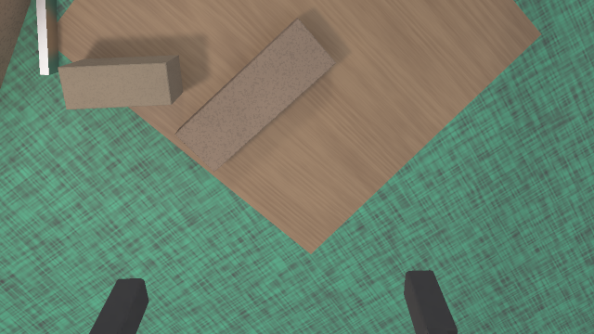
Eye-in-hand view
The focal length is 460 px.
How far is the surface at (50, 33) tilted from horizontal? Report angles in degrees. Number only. 88
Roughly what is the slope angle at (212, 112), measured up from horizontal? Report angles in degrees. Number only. 0
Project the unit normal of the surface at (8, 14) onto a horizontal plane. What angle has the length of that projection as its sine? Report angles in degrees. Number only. 90
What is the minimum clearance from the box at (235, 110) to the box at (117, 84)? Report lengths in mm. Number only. 24
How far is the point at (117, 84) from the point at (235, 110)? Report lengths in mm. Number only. 113
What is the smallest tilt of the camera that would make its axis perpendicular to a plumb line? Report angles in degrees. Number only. 70
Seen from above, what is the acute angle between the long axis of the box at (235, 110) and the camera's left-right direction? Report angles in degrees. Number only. 42
